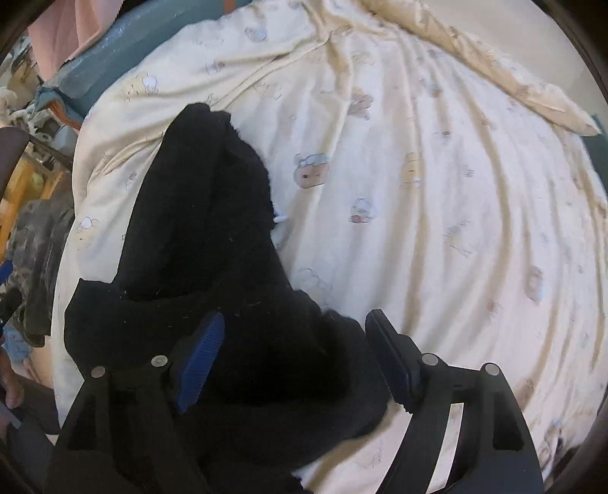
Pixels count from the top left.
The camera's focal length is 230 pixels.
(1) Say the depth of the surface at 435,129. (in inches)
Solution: 9.3 inches.
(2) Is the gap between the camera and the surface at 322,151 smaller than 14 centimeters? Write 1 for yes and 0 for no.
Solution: 0
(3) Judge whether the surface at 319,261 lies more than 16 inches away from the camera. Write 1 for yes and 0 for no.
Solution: 0
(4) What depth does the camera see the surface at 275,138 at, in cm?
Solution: 24.5 centimeters.
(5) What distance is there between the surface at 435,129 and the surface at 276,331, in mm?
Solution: 303 millimeters.
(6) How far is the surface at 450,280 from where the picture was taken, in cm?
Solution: 19.4 centimeters.
